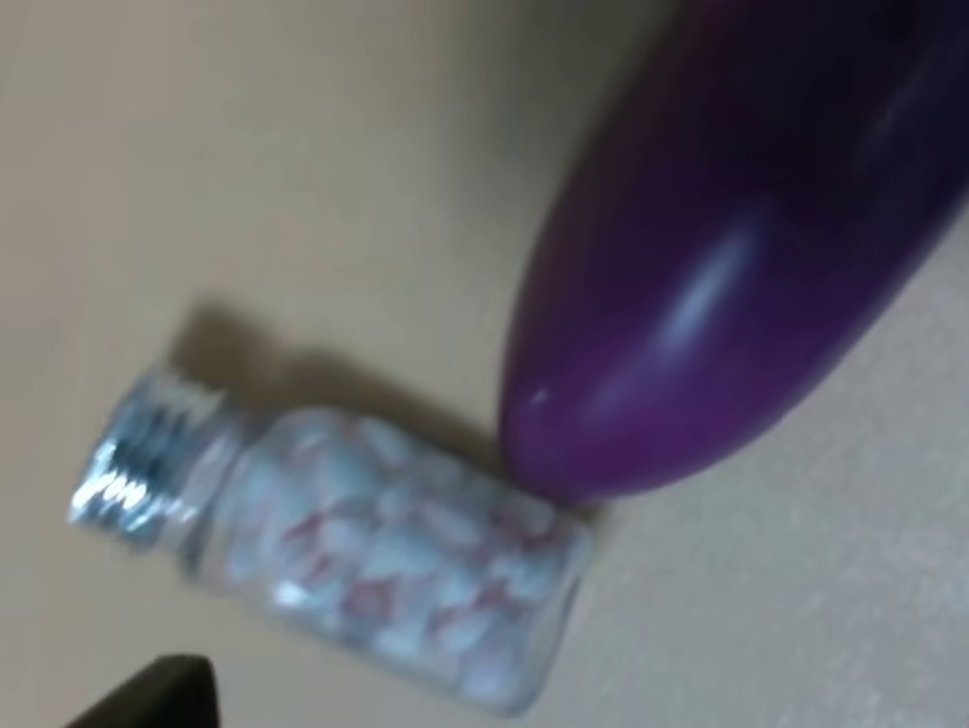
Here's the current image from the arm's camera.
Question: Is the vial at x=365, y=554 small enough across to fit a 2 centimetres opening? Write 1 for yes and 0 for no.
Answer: 0

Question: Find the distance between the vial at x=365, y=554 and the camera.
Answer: Approximately 19.1 centimetres.

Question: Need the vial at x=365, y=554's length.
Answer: Approximately 8.8 centimetres.

